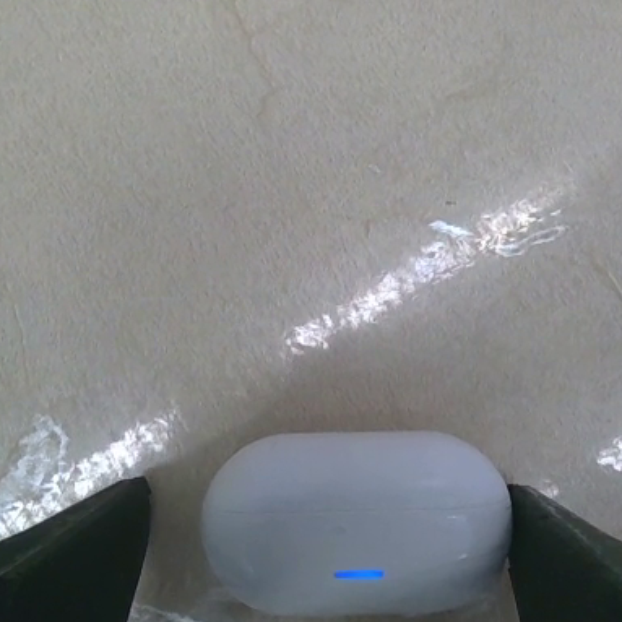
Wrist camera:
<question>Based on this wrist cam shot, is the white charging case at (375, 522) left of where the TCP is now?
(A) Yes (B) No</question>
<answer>(B) No</answer>
